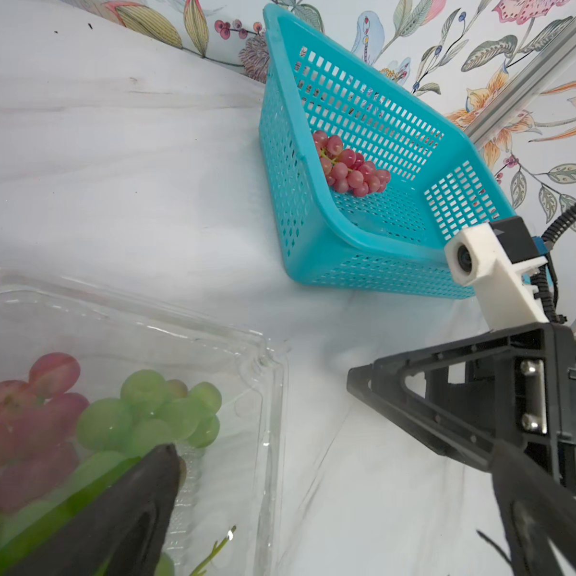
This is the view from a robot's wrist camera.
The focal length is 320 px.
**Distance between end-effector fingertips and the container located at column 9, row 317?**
18.5 cm.

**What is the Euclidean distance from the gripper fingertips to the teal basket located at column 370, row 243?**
12.8 cm.

